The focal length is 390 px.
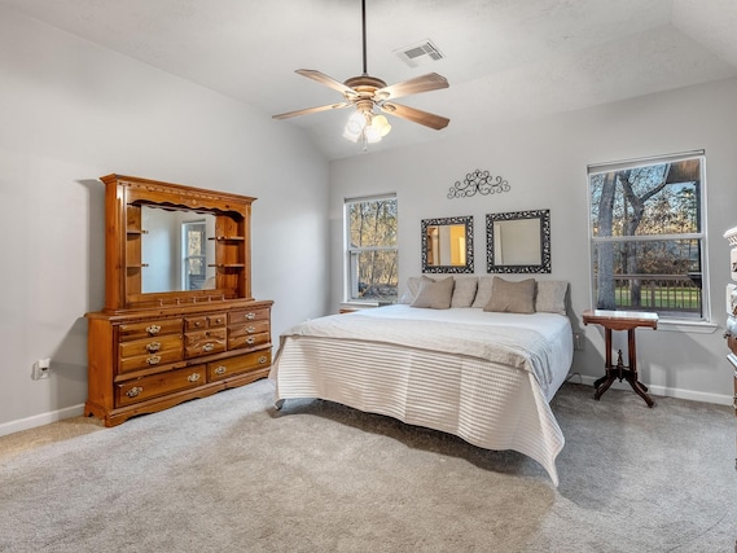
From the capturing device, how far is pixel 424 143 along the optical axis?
15.7 feet

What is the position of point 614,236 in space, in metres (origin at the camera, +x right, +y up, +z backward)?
(2.42, 0.39, -3.79)

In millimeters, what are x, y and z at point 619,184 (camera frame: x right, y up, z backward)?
(2457, 898, -3768)

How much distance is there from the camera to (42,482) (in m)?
2.14

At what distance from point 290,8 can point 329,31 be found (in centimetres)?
36

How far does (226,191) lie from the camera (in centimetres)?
426

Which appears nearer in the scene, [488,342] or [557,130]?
[488,342]

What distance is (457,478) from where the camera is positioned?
2.10 metres

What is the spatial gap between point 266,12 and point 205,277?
241cm

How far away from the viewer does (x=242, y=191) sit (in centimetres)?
443

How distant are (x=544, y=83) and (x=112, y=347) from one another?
4348 millimetres

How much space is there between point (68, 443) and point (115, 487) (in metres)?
0.86

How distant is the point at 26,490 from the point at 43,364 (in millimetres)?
1196

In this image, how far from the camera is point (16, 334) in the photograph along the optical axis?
9.37 ft

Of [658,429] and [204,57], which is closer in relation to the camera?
[658,429]

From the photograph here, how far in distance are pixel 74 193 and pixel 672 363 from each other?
521cm

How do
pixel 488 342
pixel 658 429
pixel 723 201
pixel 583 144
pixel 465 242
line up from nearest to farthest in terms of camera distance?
pixel 488 342 → pixel 658 429 → pixel 723 201 → pixel 583 144 → pixel 465 242

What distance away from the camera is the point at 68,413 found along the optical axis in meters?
3.08

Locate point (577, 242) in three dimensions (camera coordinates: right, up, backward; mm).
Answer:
(2078, 335, -3848)

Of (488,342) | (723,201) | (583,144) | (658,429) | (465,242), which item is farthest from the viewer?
(465,242)

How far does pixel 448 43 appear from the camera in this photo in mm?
3193

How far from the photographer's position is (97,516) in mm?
1834

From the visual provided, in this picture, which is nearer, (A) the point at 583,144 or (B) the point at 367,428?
(B) the point at 367,428
